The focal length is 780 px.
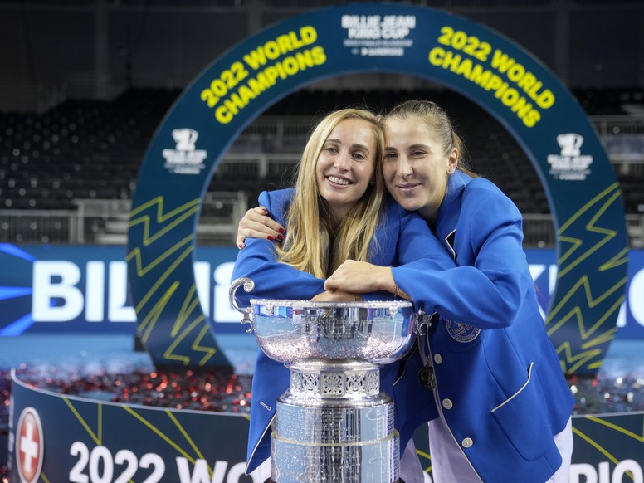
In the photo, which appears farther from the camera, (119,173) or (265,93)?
(119,173)

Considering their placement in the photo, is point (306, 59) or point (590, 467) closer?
point (590, 467)

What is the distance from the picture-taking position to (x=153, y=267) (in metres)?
5.49

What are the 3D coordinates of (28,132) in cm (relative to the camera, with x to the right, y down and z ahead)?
(-536, -200, 1444)

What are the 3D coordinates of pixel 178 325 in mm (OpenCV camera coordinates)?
(-1003, 590, 5509)

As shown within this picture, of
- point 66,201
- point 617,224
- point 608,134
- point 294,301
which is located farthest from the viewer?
point 608,134

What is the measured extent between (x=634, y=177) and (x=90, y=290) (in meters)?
8.44

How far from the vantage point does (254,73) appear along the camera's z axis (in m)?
5.56

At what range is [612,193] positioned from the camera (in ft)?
17.7

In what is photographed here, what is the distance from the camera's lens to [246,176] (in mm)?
12589

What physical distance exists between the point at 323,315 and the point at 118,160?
12361 mm

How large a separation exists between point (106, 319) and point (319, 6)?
976cm

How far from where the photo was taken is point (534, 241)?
9210 mm

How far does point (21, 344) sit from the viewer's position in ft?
26.1

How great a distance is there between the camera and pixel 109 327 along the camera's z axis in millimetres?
7325

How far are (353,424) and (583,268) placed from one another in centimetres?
421

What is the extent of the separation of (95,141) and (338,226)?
12994mm

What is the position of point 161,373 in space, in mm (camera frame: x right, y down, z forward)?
(-1160, 956, 5684)

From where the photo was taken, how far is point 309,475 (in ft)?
4.91

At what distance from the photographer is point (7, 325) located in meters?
8.05

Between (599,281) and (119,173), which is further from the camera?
(119,173)

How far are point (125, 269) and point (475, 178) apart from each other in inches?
225

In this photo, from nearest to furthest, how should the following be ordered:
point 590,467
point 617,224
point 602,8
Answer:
point 590,467 < point 617,224 < point 602,8
